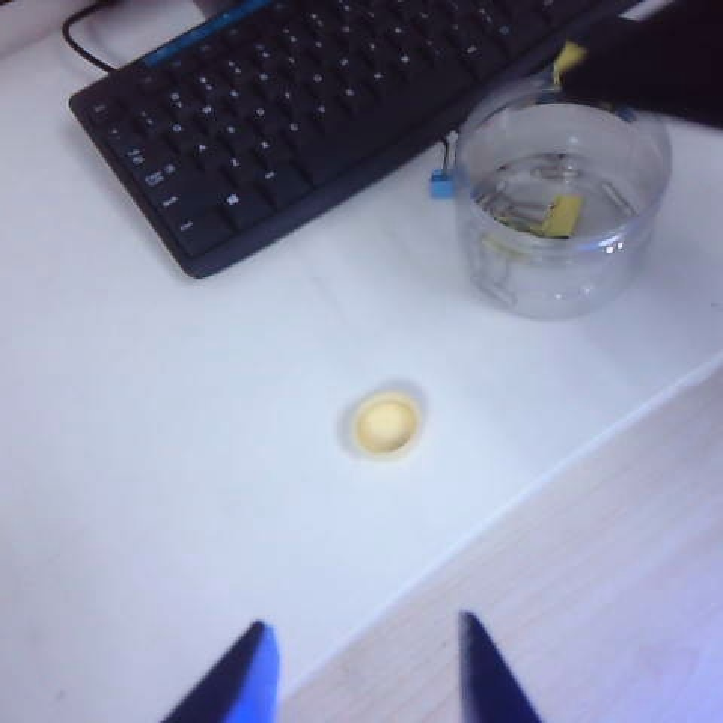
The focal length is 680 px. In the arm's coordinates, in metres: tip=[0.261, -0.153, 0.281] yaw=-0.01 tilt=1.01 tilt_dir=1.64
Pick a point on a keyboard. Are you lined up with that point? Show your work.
Keyboard: pixel (262, 116)
Where the gripper would land if lowered straight down: (467, 705)
Offset right in the image ≈ -0.112 m
Offset up in the image ≈ 0.295 m
Image right, in the arm's axes = (cos(yaw), sin(yaw)) = (cos(-0.01), sin(-0.01)) = (1.000, -0.010)
Image up, in the arm's axes = (-sin(yaw), cos(yaw)) = (0.010, 1.000)
Move = offset right × image right + offset up × image up = -0.112 × (1.000, -0.010) + 0.295 × (0.010, 1.000) = (-0.109, 0.296) m
New position = tip + move = (0.261, -0.153) + (-0.109, 0.296) = (0.152, 0.143) m
Distance to move = √((-0.109)² + 0.296²) = 0.315 m
Lined up (within 0.02 m)? 0.315 ≥ 0.02, so no
